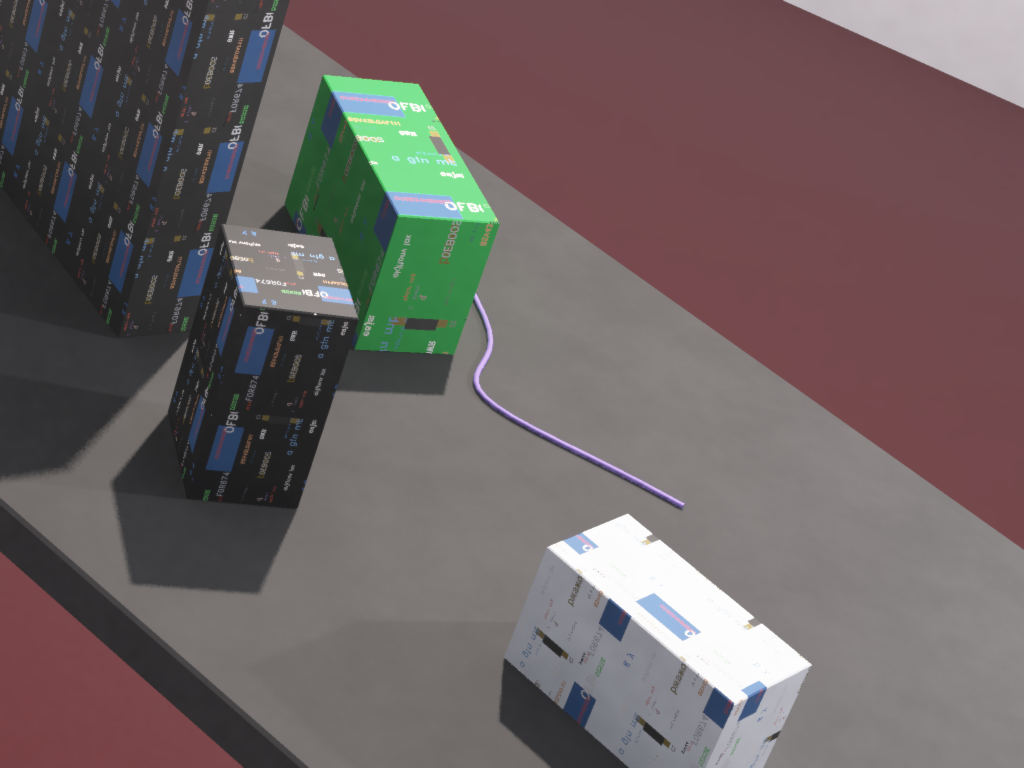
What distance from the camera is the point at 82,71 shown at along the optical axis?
154.7 cm

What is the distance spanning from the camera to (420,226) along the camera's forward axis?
157.2cm

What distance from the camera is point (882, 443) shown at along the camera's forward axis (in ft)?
11.554

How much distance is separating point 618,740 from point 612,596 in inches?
3.03

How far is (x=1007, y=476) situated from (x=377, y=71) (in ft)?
3.650

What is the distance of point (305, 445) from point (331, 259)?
0.331 feet

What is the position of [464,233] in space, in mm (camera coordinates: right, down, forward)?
(-28, -89, 1587)

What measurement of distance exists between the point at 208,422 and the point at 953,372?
2.445m

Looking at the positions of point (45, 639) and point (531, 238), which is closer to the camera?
point (531, 238)

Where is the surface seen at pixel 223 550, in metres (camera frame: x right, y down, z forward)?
(-0.153, 0.088, 1.418)

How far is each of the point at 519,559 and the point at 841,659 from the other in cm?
19.0

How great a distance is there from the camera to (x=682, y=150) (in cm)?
404.6

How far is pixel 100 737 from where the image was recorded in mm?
2621

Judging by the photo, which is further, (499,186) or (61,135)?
(499,186)

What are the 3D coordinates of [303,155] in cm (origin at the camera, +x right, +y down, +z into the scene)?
(-13.2, -14.5, 170.2)

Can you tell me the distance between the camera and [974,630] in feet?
5.145

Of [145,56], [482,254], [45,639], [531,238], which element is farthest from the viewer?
[45,639]

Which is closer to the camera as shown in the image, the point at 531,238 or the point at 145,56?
the point at 145,56

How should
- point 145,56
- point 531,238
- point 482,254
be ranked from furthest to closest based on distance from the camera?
point 531,238 > point 482,254 > point 145,56

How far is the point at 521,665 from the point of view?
1.406 meters

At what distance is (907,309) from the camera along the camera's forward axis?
3847mm

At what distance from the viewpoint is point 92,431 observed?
1469 mm

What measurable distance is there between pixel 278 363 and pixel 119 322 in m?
0.177
